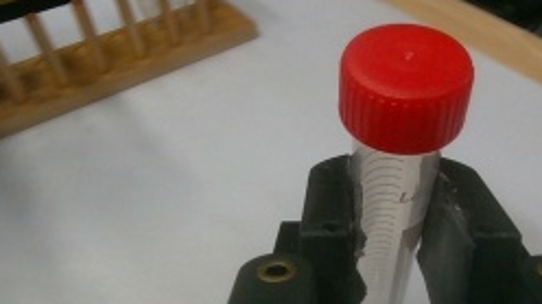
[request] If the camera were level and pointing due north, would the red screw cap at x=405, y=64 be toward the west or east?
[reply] east
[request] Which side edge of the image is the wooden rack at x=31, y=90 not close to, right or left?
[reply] right
